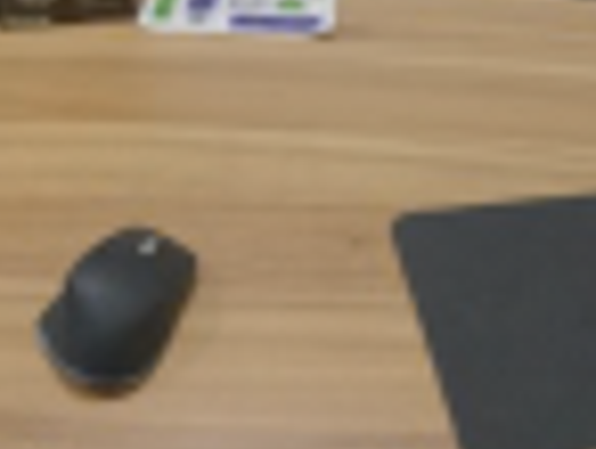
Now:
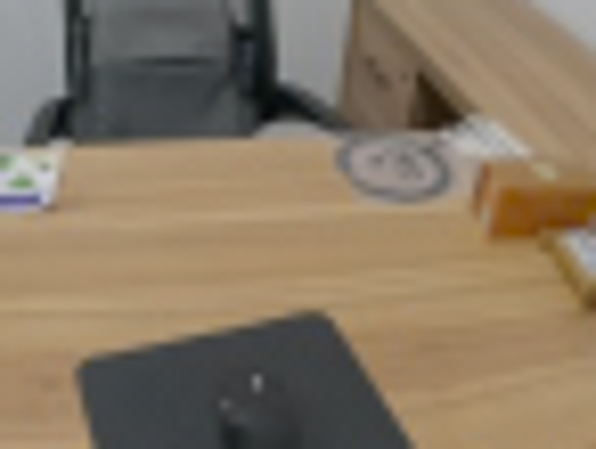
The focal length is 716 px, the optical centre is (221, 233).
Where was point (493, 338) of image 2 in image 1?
out of view
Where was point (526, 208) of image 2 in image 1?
out of view
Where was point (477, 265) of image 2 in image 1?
out of view
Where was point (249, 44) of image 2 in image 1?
out of view
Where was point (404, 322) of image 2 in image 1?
out of view
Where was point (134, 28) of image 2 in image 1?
out of view
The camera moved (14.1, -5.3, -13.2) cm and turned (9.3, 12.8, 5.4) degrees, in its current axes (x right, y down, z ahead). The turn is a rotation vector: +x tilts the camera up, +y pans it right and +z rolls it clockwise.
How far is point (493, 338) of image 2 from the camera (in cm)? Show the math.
In image 1: out of view, so can't triangulate
Estimated depth: about 70.0 cm
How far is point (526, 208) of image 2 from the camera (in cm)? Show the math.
In image 1: out of view, so can't triangulate
Estimated depth: about 81.5 cm
